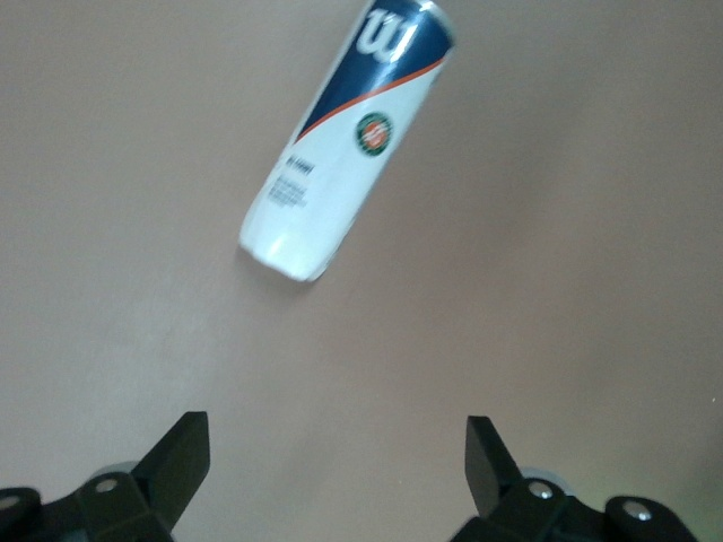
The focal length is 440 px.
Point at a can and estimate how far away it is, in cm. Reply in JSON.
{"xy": [395, 51], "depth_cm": 29.8}
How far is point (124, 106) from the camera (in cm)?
33.7
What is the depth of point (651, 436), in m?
0.50
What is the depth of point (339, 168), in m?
0.31
